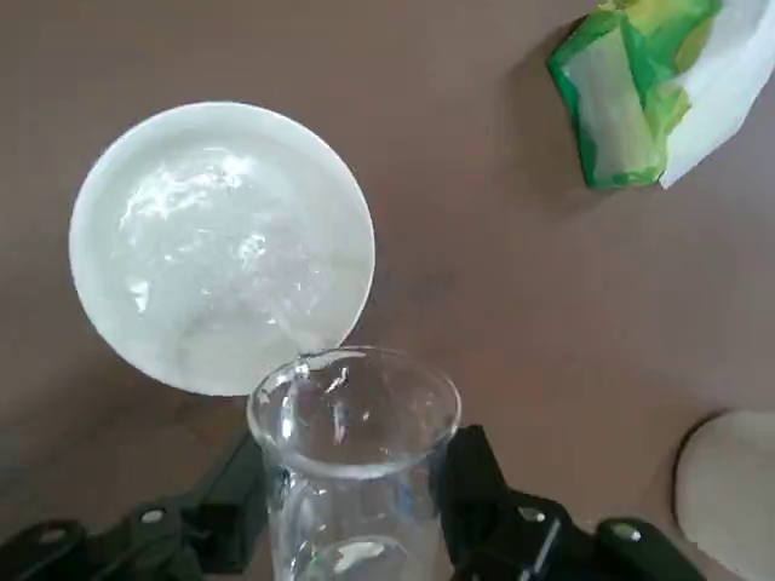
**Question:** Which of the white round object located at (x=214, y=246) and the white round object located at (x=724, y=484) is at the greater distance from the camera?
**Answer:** the white round object located at (x=724, y=484)

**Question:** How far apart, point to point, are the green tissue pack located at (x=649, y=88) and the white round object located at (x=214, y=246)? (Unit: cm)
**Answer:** 25.3 cm

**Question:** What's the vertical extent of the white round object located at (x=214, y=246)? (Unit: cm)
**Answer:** 4.9 cm

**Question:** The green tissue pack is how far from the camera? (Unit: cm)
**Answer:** 26.4 cm

